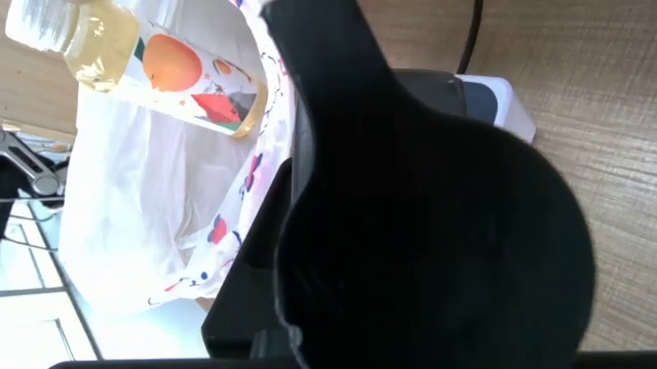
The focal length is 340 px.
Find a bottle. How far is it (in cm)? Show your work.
Pixel: (138, 65)
Opposite edges: (118, 97), (154, 23)
Apparent size = sqrt((154 - 118)^2 + (97 - 23)^2) = 82 px
Real size ≈ 6.3 cm
Distance from the camera = focal length * real size / apparent size = 340 * 6.3 / 82 = 26.1 cm
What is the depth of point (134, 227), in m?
0.337
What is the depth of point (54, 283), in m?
2.249
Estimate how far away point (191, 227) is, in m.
0.349
